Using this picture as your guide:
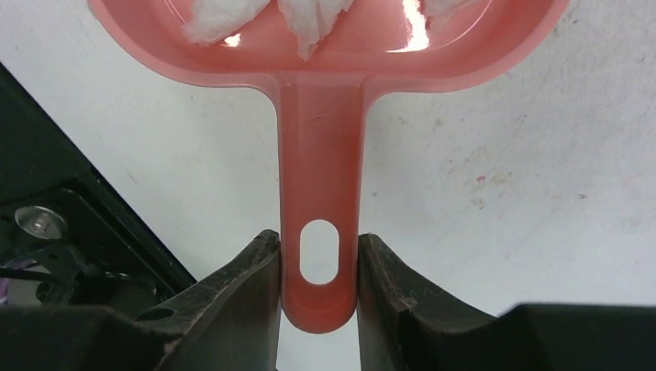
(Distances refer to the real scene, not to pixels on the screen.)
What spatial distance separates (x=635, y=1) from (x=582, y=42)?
25 mm

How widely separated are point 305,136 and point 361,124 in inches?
0.66

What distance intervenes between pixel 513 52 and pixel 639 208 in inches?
9.18

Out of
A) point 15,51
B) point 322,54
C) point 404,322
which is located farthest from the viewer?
point 15,51

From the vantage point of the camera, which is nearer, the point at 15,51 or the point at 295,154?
the point at 295,154

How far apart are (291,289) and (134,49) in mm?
88

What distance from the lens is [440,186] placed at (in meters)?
0.251

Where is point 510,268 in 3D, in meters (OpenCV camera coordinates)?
(0.143, 0.066, 0.311)

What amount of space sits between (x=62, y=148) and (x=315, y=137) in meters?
0.177

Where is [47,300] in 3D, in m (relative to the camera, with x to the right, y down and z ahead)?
(-0.218, 0.089, 0.305)

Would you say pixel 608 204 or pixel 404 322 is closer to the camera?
pixel 404 322

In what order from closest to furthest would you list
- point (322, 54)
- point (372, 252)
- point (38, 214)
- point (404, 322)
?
point (404, 322)
point (372, 252)
point (322, 54)
point (38, 214)

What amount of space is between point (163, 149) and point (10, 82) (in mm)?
78

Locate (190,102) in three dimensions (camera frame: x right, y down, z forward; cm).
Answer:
(-7.1, -4.3, 20.6)

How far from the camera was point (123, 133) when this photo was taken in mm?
216

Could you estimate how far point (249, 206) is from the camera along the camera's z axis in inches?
10.07

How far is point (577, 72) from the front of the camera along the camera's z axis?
20.3 centimetres

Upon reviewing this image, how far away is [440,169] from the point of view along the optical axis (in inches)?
9.55

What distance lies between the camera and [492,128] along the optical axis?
0.733 ft

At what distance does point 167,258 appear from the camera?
11.33 inches

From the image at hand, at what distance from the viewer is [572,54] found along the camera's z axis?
0.644 feet

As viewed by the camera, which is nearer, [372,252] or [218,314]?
[218,314]

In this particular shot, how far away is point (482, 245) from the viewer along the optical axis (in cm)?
29.1
